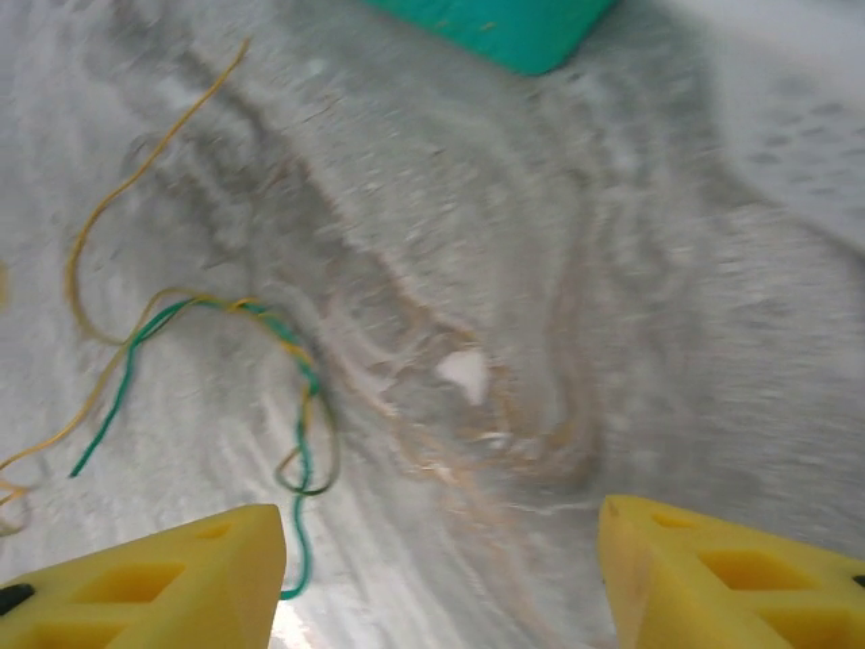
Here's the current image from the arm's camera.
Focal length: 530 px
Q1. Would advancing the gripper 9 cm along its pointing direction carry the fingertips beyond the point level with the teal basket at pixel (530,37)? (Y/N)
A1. N.

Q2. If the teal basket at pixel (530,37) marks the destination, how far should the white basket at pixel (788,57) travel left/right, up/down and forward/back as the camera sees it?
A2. 9.8 cm left, 0.8 cm up, 0.1 cm forward.

